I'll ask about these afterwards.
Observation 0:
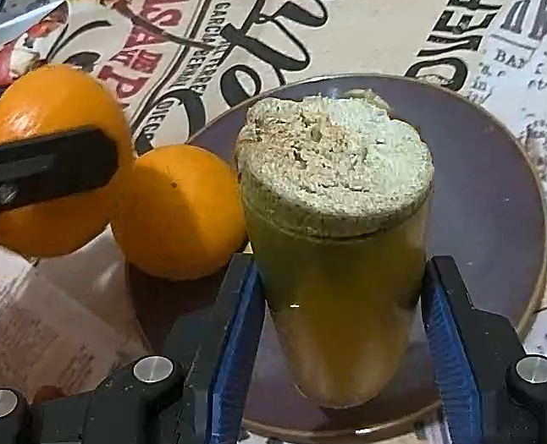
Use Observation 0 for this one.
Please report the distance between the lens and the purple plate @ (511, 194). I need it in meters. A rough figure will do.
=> 0.22
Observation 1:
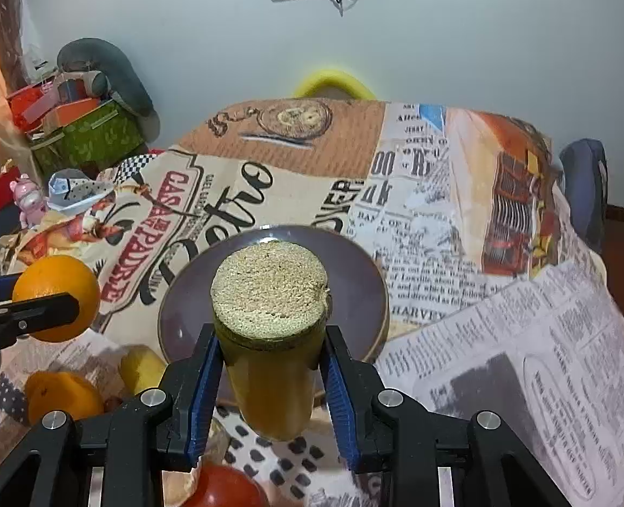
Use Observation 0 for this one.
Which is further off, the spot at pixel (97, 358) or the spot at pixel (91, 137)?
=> spot at pixel (97, 358)
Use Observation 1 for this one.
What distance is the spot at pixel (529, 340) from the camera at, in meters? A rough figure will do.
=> 0.23
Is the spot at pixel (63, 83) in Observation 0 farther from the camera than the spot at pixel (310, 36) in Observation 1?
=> no
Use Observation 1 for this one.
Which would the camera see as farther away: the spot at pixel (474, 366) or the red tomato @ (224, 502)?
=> spot at pixel (474, 366)
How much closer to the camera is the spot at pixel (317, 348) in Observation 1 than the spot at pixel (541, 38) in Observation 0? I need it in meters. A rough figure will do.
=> 0.19
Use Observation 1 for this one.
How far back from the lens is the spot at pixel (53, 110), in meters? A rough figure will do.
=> 1.04
